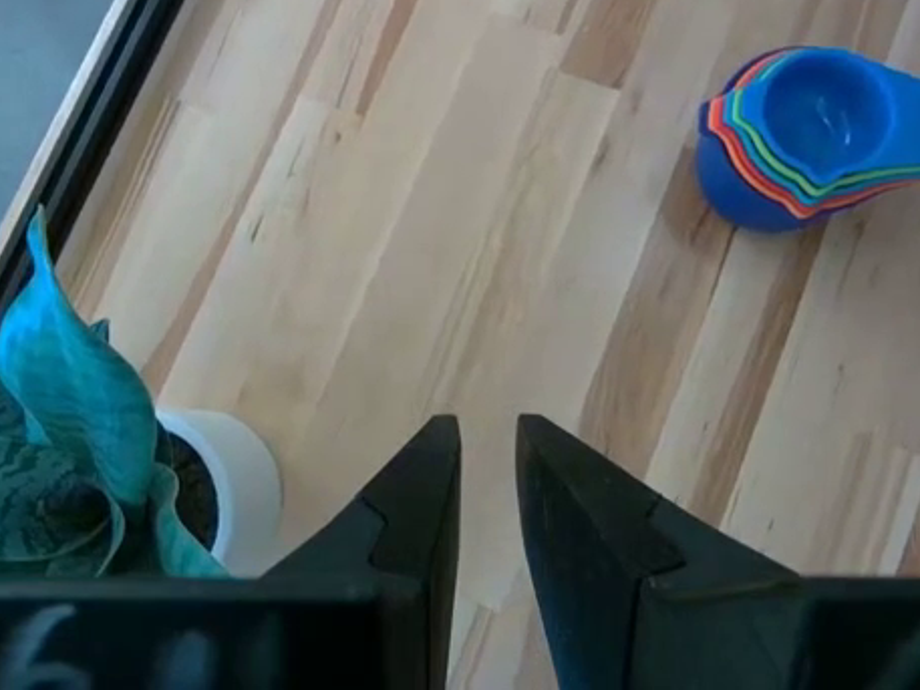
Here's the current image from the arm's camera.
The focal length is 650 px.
### Am I, at my fingertips, closer than 10 centimeters to the white pot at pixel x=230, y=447?
[A] No
[B] Yes
A

